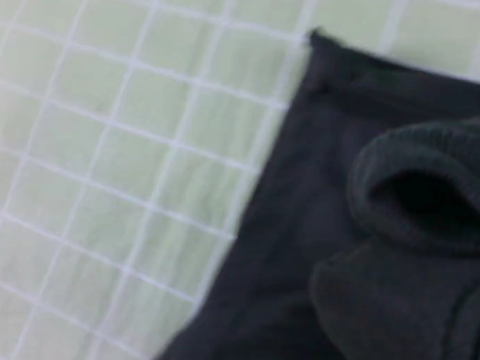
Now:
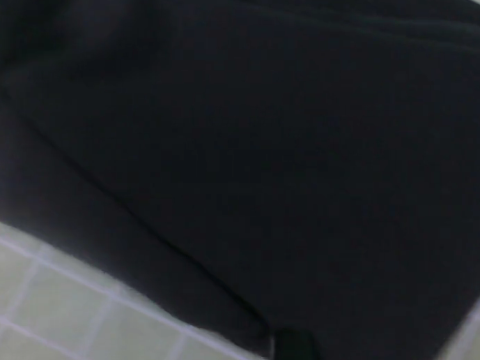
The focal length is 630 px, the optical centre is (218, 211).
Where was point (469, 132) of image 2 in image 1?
out of view
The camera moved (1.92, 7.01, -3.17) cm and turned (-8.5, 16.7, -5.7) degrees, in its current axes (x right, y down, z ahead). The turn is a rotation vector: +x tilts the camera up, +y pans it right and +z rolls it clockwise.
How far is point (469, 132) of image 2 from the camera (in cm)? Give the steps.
Same point in image 1: out of view, so can't triangulate
Depth ≈ 35.0 cm
